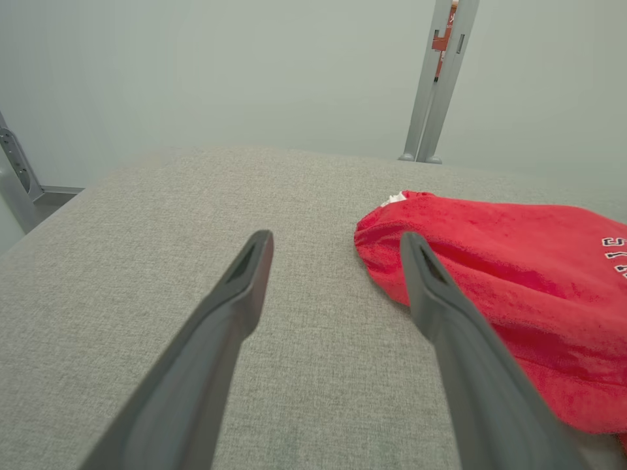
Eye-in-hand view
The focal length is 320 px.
For this photo, is the surface at (x=418, y=273) or the garment located at (x=548, y=306) closer to the camera? the surface at (x=418, y=273)
how far away is the surface at (x=506, y=280) from the camera in this shot 0.190 metres
Need the farther of the surface at (x=355, y=126) and the surface at (x=396, y=401) from the camera. the surface at (x=355, y=126)
